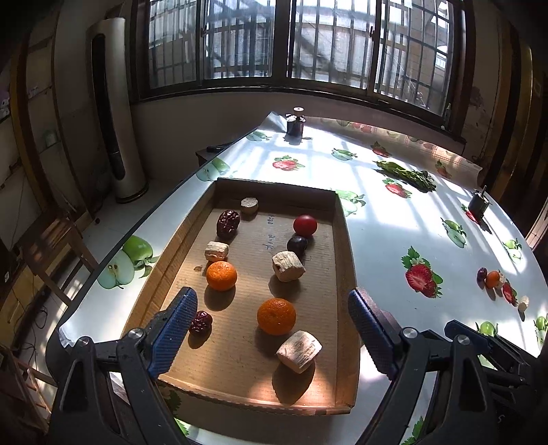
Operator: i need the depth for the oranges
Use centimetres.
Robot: The distance from the camera to the oranges is 17.1 cm.
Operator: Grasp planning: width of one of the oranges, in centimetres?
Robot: A gripper closing on one of the oranges needs an opening of about 3.5 cm.
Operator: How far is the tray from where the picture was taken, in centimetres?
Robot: From the viewpoint of this photo, the tray is 24.8 cm away.
